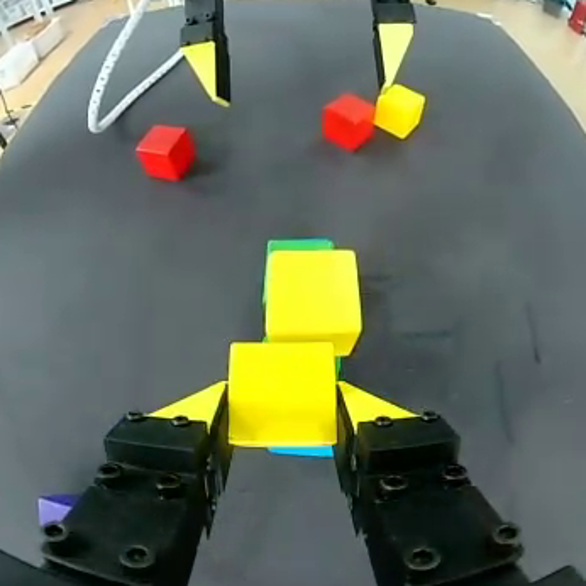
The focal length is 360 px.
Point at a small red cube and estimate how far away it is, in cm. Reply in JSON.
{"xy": [166, 149], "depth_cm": 23.6}
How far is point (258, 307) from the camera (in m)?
0.207
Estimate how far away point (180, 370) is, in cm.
18.8
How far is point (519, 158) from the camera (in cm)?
26.9
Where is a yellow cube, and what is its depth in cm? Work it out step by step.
Location: (312, 287)
Endpoints: (266, 303), (359, 303)
Span in the image = 359 - 266 = 93 px
Actual span ≈ 2.9 cm
Depth = focal length · actual span / span in the image = 360 · 2.9 / 93 = 11.2 cm
